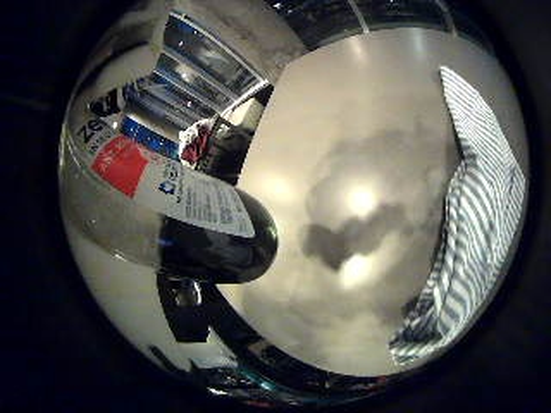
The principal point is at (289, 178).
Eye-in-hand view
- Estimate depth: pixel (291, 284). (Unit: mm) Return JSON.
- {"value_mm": 164}
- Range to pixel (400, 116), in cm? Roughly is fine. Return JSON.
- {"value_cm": 16}
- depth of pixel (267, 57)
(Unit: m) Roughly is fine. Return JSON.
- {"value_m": 0.99}
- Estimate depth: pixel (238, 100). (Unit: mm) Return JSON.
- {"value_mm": 2270}
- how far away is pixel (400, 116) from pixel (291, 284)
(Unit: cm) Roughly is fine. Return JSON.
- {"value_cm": 32}
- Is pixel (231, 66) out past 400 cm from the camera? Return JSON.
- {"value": false}
